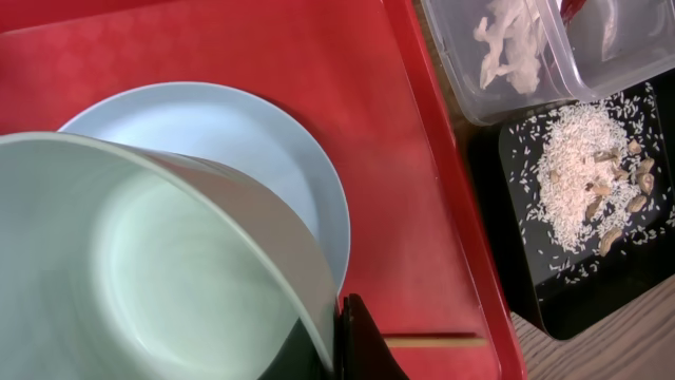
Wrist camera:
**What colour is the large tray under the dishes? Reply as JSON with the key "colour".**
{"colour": "red"}

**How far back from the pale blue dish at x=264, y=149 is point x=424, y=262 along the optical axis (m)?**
0.044 metres

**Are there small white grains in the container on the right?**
Yes, there are.

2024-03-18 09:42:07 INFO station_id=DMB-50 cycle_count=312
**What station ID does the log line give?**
DMB-50

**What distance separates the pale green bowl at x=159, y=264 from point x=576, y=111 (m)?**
0.371 metres

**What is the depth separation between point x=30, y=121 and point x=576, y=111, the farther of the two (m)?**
0.132 metres

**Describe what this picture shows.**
A pale bowl is held close to the camera above a light blue plate on a red tray, with a clear plastic container and a black tray of white grains and small brown pieces to the right.

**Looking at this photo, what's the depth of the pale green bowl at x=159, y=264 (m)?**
0.131 metres

